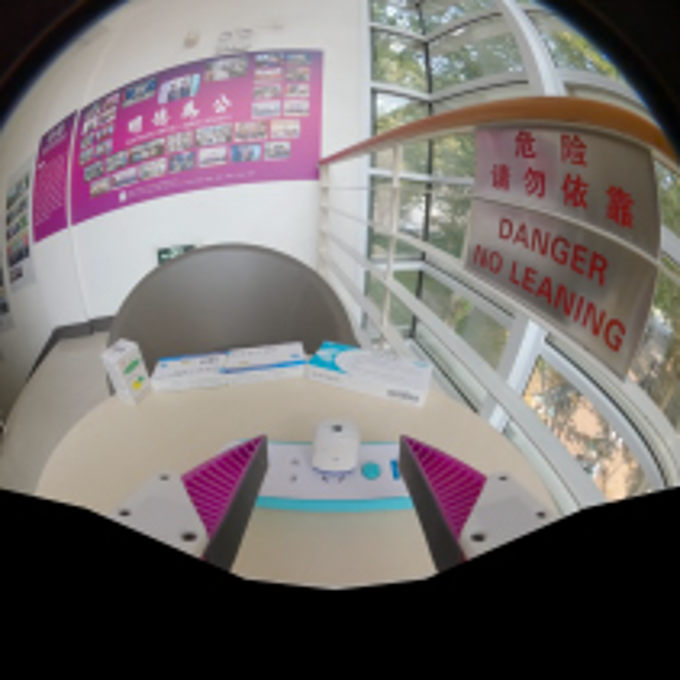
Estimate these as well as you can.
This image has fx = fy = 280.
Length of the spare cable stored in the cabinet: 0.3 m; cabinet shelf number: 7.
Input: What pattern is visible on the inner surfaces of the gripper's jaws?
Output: The inner surfaces have a pattern of parallel magenta ridges.
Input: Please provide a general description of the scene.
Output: A gripper with two jaws is positioned over a pale, rounded table that holds several boxes and a small white device resting on a flat white and blue item. A grey chair back stands behind the table, with a purple display covered in photographs on the wall beyond. To the right, a railing bearing a warning sign runs alongside tall windows with trees outside.
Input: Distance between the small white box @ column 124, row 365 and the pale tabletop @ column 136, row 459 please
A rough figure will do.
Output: Approx. 12 centimeters
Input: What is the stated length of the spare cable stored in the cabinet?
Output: The stated length of the spare cable is 0.3 m.
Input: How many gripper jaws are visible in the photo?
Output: Two gripper jaws are visible.
